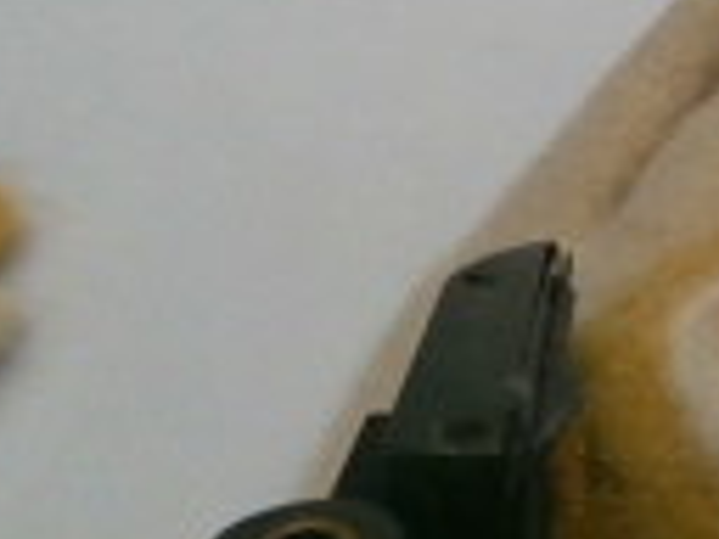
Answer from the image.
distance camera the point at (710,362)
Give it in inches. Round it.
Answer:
3 inches
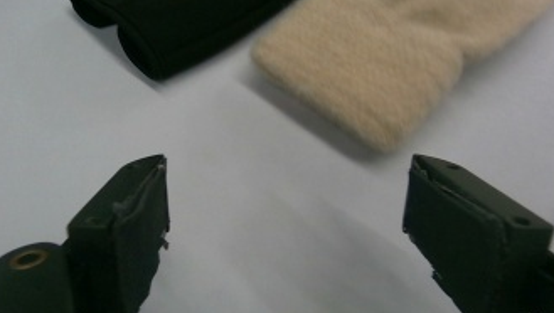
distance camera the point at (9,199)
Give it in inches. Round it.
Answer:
5 inches
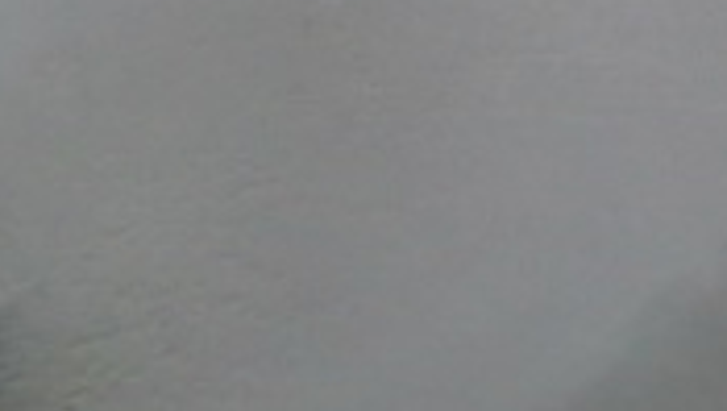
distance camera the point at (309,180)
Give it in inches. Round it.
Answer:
4 inches
